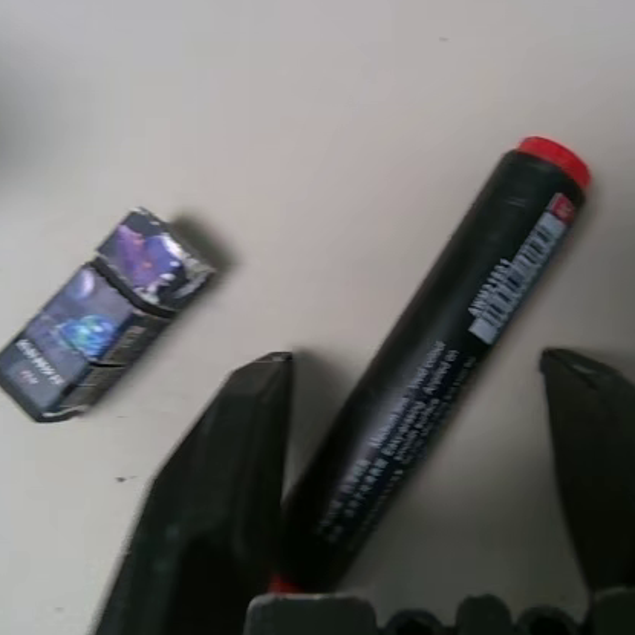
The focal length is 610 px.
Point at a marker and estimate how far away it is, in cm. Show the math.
Pixel: (439, 354)
Endpoints: (290, 582), (566, 150)
Size in pixels = √((566 - 290)² + (582 - 150)²) = 513 px
Actual size ≈ 9.4 cm
Distance from the camera = focal length × actual size / size in pixels = 610 × 9.4 / 513 = 11.2 cm
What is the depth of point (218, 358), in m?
0.12
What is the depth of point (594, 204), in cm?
12.0
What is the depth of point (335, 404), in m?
0.12
